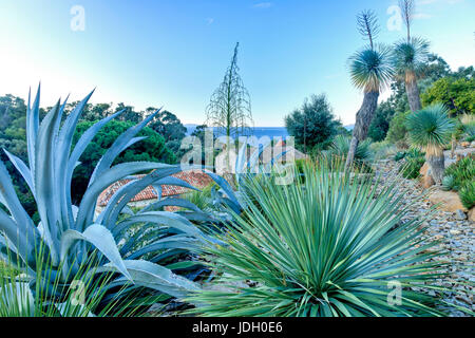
the stone at pixel [447, 201] distance to camera	3.8 m
the yucca plant at pixel [321, 251] distance to camera	1.6 m
